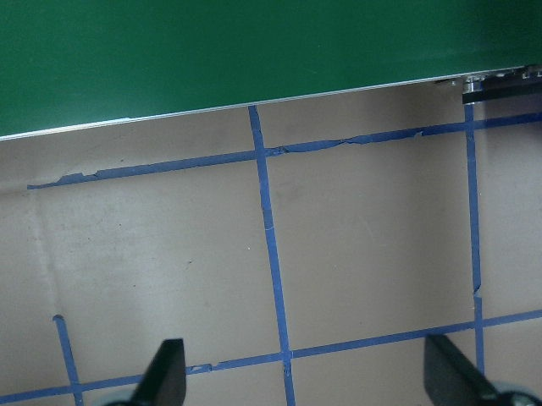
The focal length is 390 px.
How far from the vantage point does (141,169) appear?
1.387 ft

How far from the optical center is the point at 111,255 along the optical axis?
0.434 meters

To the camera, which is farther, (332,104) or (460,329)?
(460,329)

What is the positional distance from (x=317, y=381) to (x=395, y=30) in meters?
0.394

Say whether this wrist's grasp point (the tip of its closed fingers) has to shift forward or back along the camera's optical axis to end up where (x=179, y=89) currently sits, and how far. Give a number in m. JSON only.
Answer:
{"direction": "forward", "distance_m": 0.181}

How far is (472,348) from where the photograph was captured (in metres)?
0.483

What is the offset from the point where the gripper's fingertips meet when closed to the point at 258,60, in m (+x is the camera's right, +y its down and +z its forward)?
(-0.024, -0.182, 0.183)

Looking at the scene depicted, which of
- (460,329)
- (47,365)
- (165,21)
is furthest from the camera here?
(460,329)

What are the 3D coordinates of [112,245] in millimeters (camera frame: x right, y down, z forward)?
(-176, 47, 433)

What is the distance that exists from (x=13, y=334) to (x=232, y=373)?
250 millimetres

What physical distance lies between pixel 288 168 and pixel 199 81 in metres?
0.140

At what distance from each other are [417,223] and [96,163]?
0.362 meters

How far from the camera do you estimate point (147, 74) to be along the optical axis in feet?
1.110

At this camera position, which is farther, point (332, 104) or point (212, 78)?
point (332, 104)

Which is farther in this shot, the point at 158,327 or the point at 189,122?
the point at 158,327

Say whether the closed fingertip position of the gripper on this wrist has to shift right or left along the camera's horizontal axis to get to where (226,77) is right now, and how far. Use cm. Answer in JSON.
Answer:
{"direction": "left", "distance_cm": 5.2}

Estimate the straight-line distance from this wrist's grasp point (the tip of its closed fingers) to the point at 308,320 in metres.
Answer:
0.314

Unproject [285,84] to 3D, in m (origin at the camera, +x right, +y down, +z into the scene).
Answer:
(0.011, -0.105, 0.347)

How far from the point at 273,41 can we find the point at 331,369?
37.3 cm

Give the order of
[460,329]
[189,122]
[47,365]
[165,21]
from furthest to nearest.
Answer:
1. [460,329]
2. [47,365]
3. [189,122]
4. [165,21]

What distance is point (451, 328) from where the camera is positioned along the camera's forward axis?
0.478 metres

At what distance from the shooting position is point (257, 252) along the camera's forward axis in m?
0.446

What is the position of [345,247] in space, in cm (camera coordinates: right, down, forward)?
(8.3, 5.1, 45.2)

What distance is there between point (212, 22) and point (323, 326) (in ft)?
1.130

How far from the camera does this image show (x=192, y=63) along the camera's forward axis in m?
0.340

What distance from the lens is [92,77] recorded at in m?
0.336

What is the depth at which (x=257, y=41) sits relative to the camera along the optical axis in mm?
341
